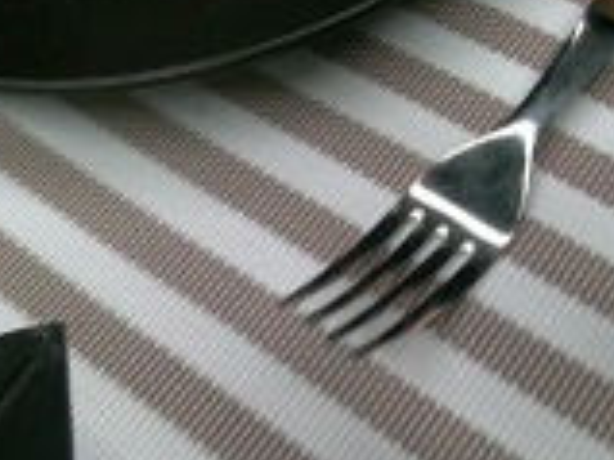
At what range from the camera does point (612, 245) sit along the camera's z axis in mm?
173

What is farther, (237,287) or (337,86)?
(337,86)

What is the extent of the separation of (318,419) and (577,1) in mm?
119

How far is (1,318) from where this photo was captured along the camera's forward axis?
6.97 inches

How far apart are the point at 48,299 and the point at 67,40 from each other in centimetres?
5.9

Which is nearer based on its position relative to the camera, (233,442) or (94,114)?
(233,442)

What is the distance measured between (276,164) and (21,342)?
11.0 cm

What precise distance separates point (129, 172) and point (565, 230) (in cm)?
9.7

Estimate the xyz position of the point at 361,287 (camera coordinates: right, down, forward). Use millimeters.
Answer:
(11, 12, 173)

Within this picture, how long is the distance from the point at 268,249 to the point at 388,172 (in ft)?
0.104

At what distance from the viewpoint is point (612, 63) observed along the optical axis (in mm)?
197

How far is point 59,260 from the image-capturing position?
0.183 metres

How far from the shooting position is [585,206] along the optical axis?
17.8 centimetres

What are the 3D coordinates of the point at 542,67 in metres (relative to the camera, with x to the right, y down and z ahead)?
(0.054, -0.037, 0.197)

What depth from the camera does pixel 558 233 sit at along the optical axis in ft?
0.575

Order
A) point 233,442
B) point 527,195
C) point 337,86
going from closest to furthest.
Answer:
point 233,442
point 527,195
point 337,86

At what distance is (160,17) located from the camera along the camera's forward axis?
0.197 m

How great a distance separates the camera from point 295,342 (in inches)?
6.62

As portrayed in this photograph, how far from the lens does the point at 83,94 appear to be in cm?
20.7

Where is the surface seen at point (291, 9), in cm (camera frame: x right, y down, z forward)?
(-0.3, -4.7, 18.7)

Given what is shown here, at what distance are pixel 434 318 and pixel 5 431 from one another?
0.107 m

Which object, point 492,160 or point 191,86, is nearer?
point 492,160

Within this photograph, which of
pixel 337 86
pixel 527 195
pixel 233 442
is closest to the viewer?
pixel 233 442
